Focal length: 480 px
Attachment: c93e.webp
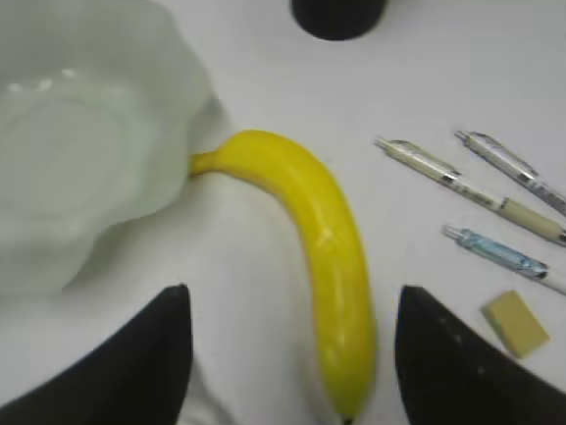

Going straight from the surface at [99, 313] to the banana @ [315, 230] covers 13.8 cm.
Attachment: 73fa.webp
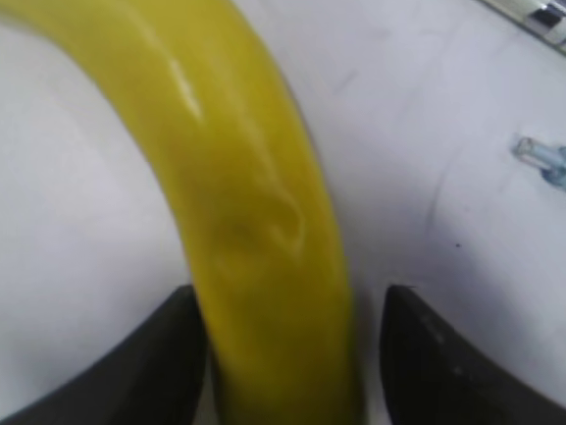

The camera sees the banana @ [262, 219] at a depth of 10.0 cm.
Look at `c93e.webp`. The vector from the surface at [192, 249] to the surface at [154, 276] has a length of 2.8 cm.
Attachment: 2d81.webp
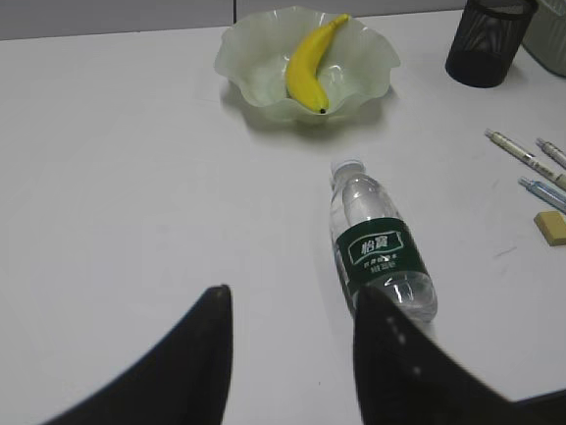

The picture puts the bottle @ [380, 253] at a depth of 38.0 cm.
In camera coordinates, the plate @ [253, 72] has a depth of 59.7 cm.
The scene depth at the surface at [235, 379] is 35.9 cm.
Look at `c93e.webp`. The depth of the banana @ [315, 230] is 27.6 cm.
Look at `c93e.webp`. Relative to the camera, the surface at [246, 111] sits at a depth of 34.6 cm.
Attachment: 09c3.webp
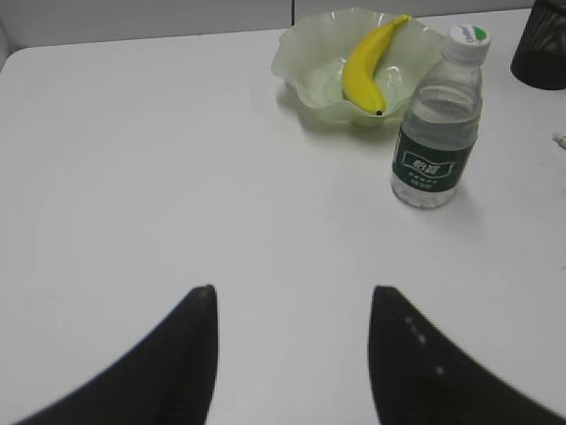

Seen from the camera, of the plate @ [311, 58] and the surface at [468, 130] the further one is the plate @ [311, 58].
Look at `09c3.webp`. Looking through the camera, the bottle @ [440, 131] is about 39.3 cm away.
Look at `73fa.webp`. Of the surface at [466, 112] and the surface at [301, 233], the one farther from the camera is the surface at [466, 112].
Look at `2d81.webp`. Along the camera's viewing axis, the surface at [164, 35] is 66.0 cm out.
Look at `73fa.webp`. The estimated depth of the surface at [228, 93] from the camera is 9.7 cm.
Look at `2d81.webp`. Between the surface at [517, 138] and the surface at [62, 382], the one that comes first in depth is the surface at [62, 382].
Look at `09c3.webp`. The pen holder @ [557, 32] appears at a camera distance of 54.3 cm.
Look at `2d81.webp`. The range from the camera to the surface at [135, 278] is 40.9 cm.
